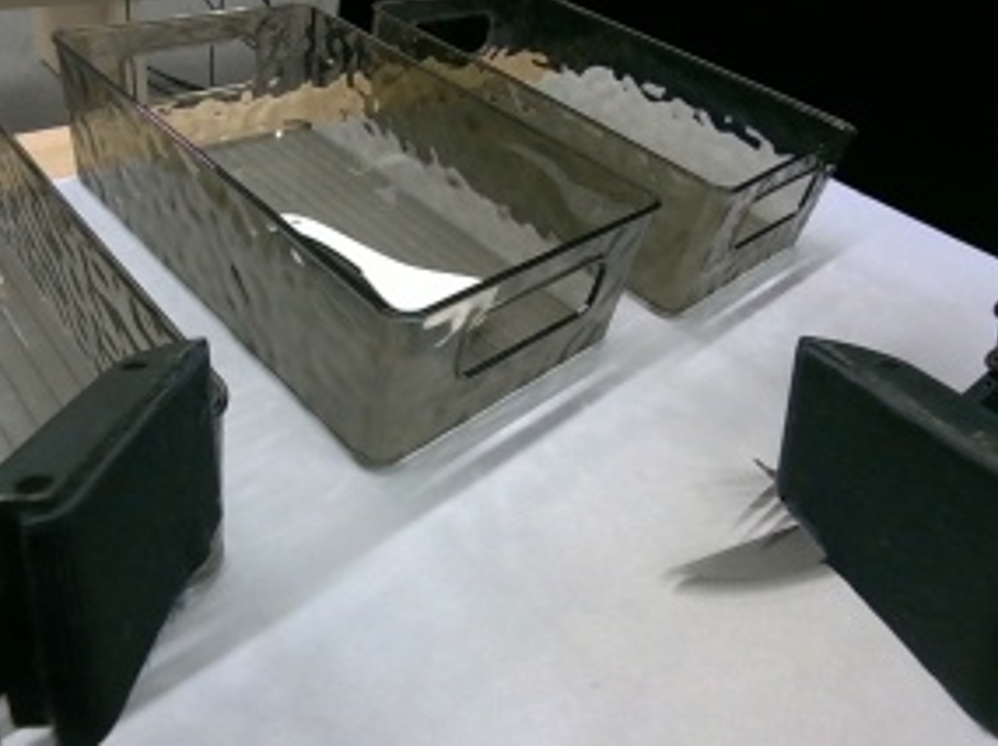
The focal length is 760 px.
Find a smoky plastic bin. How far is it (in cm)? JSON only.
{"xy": [400, 243], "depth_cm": 40.3}
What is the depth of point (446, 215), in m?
0.425
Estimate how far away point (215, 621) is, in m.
0.229
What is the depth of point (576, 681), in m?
0.233
